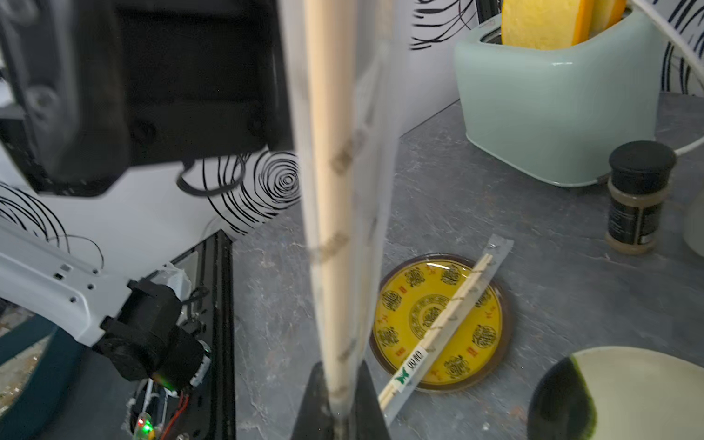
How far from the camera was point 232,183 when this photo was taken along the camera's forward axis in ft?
2.143

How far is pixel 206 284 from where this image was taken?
58.0 centimetres

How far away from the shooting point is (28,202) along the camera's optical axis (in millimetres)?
542

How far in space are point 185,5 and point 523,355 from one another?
35.1cm

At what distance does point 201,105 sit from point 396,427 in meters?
0.313

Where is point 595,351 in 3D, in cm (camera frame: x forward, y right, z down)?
(27.1, 19.7, 9.9)

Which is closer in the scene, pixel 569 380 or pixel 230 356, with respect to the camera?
pixel 569 380

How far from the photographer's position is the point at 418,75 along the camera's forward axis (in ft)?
2.236

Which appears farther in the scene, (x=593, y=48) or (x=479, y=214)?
(x=479, y=214)

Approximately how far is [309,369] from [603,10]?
18.74 inches

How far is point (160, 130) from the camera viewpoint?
0.338ft

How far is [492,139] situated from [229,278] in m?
0.498

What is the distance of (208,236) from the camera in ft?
2.276

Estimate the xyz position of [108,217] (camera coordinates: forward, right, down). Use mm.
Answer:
(603, -491, -6)

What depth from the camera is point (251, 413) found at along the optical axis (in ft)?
1.231

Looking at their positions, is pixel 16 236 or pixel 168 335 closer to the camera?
pixel 16 236

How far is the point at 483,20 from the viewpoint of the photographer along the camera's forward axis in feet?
2.179

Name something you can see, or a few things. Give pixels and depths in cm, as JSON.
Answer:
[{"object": "dark spice jar", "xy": [634, 196], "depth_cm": 28.1}]
